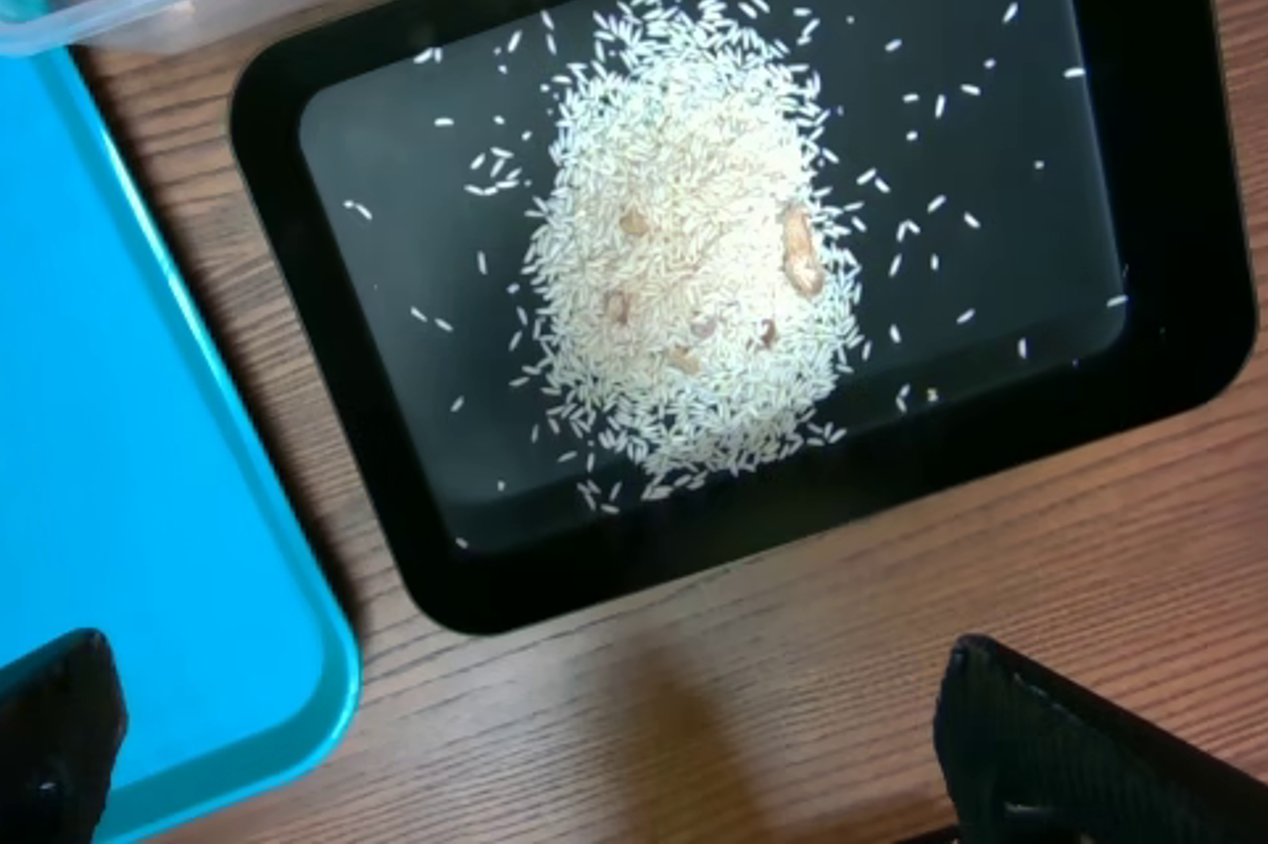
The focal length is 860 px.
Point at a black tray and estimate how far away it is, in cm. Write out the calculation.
Position in the image: (1087, 162)
Edge pixels: (318, 357), (1216, 60)
Size in the image = √((1216 − 318)² + (357 − 60)²) = 946 px
Physical size ≈ 28.2 cm
Depth = focal length × physical size ÷ size in the image = 860 × 28.2 ÷ 946 = 25.6 cm
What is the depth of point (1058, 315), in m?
0.29
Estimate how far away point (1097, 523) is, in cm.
30.6
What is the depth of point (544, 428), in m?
0.29
